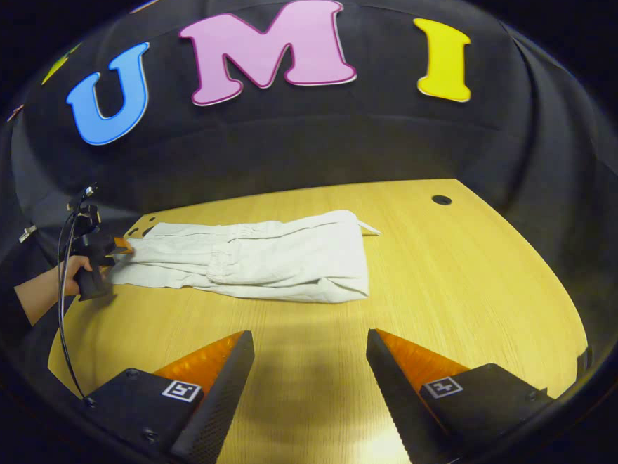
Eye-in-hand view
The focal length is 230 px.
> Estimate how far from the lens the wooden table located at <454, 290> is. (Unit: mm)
Roughly 317 millimeters from the viewpoint.
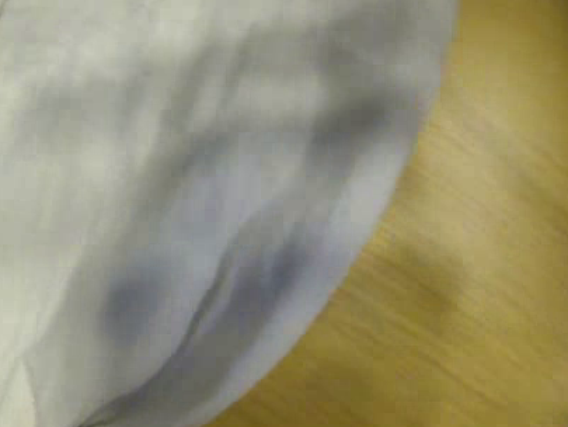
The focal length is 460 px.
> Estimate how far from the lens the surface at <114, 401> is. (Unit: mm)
Roughly 107 millimeters from the viewpoint.
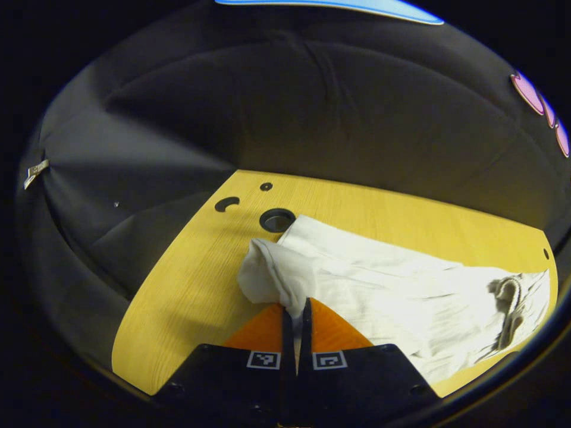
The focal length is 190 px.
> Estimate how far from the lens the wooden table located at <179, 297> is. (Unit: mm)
Roughly 172 millimeters from the viewpoint.
